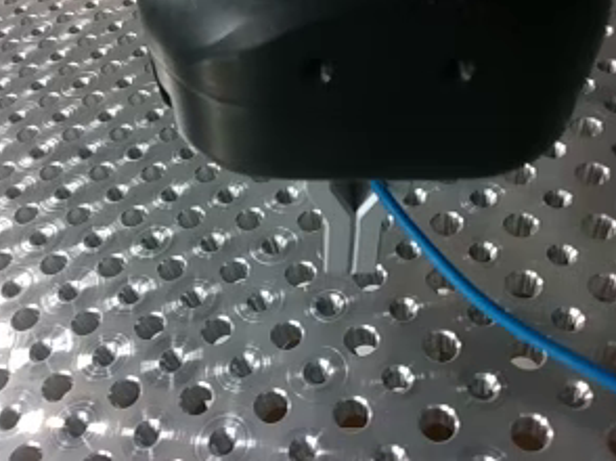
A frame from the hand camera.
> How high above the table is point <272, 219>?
It's 0 mm up.
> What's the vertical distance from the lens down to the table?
It's 147 mm up.
